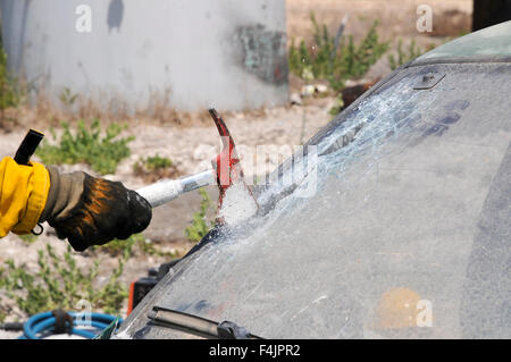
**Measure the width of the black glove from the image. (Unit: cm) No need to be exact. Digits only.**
15

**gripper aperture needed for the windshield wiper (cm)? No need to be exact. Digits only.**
3

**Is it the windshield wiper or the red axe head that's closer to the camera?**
windshield wiper

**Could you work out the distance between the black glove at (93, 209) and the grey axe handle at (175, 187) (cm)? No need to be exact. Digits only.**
18

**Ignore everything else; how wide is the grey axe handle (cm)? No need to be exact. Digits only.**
4

